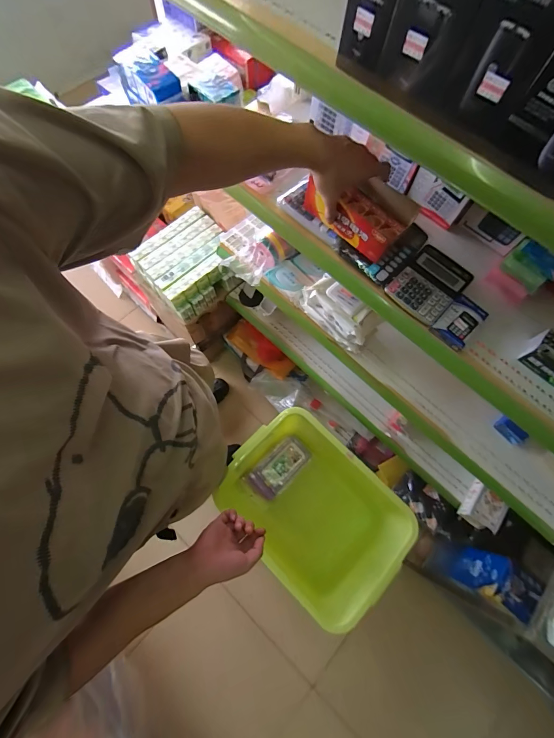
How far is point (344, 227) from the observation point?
58.8 cm

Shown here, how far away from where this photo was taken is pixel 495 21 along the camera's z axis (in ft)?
0.88

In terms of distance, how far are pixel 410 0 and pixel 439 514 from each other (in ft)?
4.63

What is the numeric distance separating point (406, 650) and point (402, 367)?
151.6 cm

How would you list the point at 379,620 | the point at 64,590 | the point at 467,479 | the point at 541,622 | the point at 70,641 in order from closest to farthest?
1. the point at 64,590
2. the point at 70,641
3. the point at 541,622
4. the point at 467,479
5. the point at 379,620

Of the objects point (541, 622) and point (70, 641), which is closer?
point (70, 641)

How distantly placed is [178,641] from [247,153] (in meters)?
1.74

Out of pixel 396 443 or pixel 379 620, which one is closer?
pixel 396 443

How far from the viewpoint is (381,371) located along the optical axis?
87.5 centimetres

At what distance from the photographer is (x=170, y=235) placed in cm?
118.3

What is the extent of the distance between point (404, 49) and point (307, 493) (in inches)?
52.02

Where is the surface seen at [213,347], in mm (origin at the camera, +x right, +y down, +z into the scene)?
(-320, -111, 1568)

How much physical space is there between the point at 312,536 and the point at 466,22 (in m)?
1.35

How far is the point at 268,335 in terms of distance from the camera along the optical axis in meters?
1.27

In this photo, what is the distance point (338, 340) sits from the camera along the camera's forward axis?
0.85 metres

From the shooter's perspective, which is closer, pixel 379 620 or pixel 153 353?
pixel 153 353

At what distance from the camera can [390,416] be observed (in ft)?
3.63

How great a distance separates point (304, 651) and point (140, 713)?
0.63m

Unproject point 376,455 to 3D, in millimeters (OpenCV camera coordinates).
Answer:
(433, 376, 1349)

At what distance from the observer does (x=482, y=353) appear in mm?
574

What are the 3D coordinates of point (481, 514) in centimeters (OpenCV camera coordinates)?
(63.9, 45.3, 96.9)

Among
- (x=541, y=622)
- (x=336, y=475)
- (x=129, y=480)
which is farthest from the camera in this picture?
(x=336, y=475)

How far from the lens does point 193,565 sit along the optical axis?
47.6 centimetres
